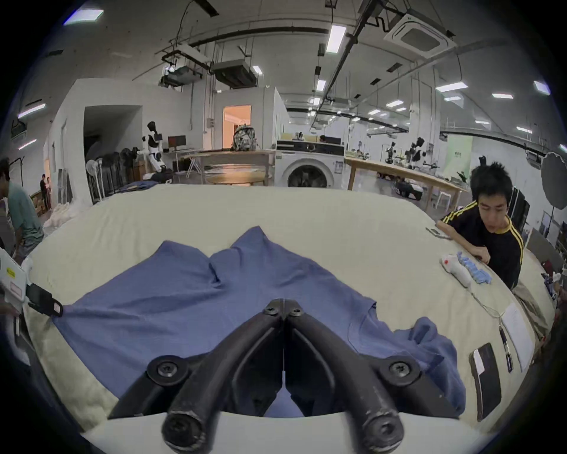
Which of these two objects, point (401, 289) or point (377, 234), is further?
point (377, 234)

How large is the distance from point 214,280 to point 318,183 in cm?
131.0

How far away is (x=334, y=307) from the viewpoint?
247mm

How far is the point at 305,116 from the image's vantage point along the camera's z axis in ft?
22.031

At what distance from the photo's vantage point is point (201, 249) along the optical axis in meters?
0.376

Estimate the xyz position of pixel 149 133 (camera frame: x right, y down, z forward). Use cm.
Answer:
(-284.5, -200.1, 244.9)

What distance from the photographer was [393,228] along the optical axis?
0.524m

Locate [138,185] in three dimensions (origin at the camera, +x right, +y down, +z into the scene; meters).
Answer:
(-0.949, -0.274, 0.804)

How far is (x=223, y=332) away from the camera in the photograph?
202 mm

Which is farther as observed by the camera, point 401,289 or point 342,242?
point 342,242

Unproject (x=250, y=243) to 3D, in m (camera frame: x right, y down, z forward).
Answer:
(-0.075, 0.036, 0.377)

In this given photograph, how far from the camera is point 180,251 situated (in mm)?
341

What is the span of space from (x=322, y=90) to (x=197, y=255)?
27.499 feet

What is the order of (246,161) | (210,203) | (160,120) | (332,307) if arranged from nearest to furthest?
(332,307) → (210,203) → (246,161) → (160,120)

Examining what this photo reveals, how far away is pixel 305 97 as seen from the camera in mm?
6248

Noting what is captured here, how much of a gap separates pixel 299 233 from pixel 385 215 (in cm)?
42.6

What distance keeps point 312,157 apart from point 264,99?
5441 mm

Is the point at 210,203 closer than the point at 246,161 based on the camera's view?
Yes

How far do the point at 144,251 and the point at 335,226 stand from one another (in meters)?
0.561

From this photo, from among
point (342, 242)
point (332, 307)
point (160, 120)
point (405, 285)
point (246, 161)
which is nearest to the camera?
point (332, 307)

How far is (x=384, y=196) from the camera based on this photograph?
91.6 cm

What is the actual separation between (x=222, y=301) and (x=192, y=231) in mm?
277

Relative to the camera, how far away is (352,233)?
486mm
